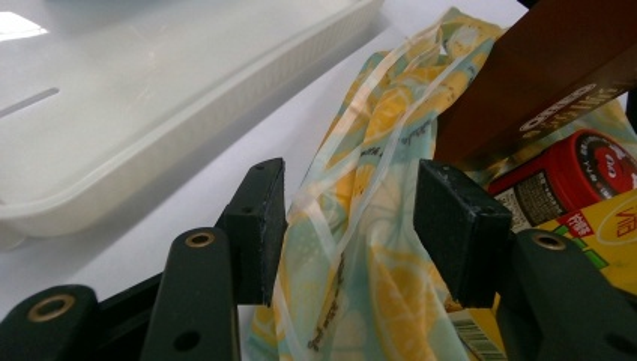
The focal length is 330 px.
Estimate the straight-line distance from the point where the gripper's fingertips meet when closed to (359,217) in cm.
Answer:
2.4

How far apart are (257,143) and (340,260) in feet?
0.32

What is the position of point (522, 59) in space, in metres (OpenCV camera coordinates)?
(0.107, -0.064, 0.170)

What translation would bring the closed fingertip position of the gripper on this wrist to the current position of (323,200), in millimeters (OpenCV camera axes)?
(-8, 7, 35)

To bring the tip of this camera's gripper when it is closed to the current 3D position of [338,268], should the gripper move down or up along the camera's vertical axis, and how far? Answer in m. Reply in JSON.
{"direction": "down", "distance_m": 0.033}

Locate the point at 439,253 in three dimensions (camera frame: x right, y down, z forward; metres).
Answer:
(0.031, 0.019, 0.085)

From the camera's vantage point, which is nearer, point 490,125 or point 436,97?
point 436,97

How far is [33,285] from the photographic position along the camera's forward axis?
0.13 metres

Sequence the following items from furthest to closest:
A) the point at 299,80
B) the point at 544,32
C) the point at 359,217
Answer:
the point at 299,80, the point at 544,32, the point at 359,217

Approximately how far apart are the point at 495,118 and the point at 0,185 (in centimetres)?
24.6

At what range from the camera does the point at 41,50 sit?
6.89 inches

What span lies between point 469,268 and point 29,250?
0.17m

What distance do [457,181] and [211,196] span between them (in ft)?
0.42

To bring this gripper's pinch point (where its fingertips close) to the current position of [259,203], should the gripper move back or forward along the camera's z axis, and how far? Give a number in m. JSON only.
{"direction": "back", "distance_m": 0.033}

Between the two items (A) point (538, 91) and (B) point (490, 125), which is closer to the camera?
(A) point (538, 91)

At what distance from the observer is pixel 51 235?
0.13 meters

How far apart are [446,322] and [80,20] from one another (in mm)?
247

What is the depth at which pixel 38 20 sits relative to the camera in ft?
0.60

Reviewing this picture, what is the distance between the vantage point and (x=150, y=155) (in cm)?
14.4

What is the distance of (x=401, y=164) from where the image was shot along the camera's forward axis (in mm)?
130

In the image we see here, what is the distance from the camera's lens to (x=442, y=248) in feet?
0.27

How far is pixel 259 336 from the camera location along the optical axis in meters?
0.14

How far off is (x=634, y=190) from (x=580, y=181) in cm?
2.6

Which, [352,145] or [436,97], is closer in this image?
[436,97]

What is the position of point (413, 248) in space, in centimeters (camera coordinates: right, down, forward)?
(3.2, 2.3, 11.1)

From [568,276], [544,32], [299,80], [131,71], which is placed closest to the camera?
[568,276]

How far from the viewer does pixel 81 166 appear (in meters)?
0.15
